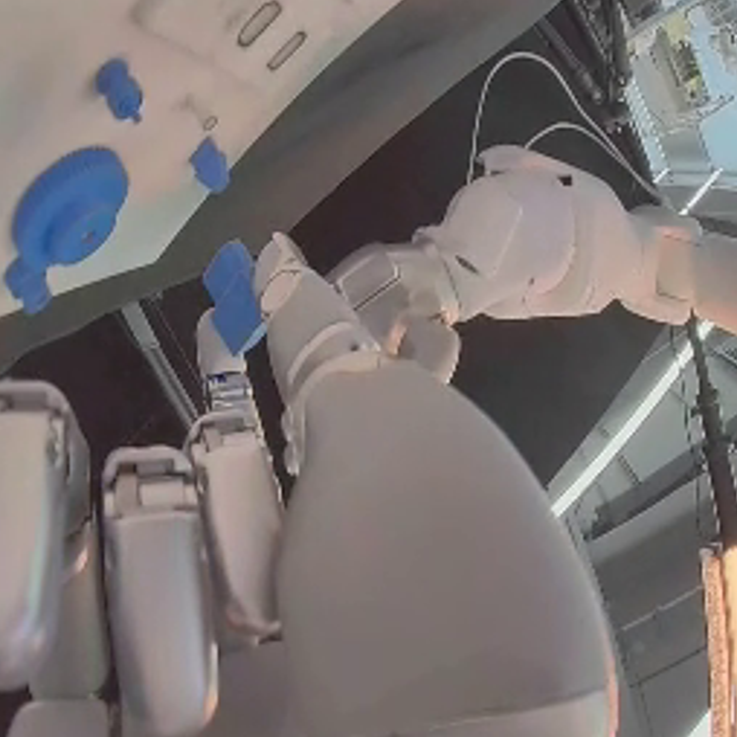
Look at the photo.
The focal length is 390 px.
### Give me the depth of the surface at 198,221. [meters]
0.34 m

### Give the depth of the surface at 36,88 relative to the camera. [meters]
0.09 m

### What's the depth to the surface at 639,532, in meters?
2.67 m

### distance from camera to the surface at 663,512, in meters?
2.60 m

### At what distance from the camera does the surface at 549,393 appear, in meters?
1.30 m

